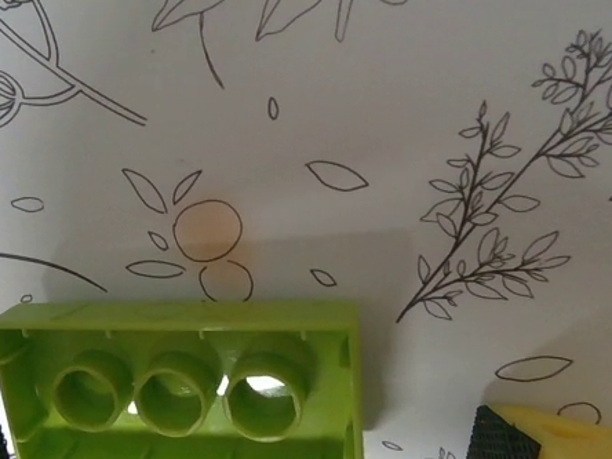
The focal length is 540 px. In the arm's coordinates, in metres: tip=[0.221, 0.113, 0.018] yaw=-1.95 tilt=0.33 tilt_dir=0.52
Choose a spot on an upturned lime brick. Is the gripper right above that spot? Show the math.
Upturned lime brick: pixel (179, 397)
Where the gripper would land: (238, 433)
Offset right in the picture ≈ -0.011 m
Offset up in the picture ≈ 0.004 m
Picture right, in the arm's axes = (cos(yaw), sin(yaw)) = (cos(-1.95), sin(-1.95)) = (-0.370, -0.929)
Picture up, in the arm's axes = (-sin(yaw), cos(yaw)) = (0.929, -0.370)
Move = offset right · picture right + offset up · picture up = -0.011 · (-0.370, -0.929) + 0.004 · (0.929, -0.370) = (0.008, 0.009) m
Target = tip + move = (0.221, 0.113) + (0.008, 0.009) = (0.229, 0.122) m
Distance to move = √(0.008² + 0.009²) = 0.012 m
Lined up (within 0.02 m)? 0.012 < 0.02, so yes
